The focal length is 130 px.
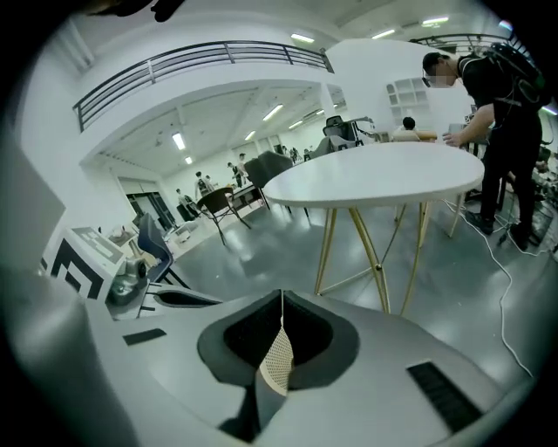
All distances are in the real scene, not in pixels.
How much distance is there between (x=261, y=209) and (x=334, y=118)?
7.508ft

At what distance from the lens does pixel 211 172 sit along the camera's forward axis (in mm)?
5063

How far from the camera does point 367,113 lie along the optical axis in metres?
2.736

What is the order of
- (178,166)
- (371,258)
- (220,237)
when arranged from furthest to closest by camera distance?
(178,166)
(220,237)
(371,258)

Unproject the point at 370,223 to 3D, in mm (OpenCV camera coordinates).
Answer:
(801, -9, 1069)

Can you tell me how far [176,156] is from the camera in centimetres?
398.4

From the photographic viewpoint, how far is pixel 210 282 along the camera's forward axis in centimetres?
119.3

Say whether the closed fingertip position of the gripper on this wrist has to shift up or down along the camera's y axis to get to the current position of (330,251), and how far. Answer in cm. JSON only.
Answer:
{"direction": "down", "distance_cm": 15.2}

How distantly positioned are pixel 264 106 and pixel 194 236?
4.699 m

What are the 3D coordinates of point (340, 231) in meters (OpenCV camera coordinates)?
(0.524, 0.062, 1.142)

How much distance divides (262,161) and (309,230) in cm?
92.2

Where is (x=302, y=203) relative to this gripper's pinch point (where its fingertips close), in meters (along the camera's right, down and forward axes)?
(0.034, -0.081, 0.065)

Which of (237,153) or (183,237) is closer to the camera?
(183,237)

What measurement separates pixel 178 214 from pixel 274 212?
569.7 centimetres

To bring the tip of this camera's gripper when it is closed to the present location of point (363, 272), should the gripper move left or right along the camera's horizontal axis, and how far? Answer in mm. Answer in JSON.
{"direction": "right", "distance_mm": 500}

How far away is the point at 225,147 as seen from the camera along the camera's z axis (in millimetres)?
4925

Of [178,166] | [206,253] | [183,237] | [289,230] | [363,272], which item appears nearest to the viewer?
[363,272]

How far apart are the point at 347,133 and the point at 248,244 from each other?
9.229ft

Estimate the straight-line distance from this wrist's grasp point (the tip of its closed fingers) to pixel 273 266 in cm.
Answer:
102.8

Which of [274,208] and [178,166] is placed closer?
[274,208]

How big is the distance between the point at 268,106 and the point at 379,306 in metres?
5.478

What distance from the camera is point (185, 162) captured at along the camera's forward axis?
4575mm

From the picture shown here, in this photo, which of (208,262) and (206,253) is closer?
(208,262)

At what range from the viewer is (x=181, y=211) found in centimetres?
531.0

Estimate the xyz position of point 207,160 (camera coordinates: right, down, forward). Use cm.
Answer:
(-319.1, -276.1, 485.3)

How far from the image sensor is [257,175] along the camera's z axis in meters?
1.785

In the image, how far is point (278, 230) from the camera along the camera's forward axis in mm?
1564
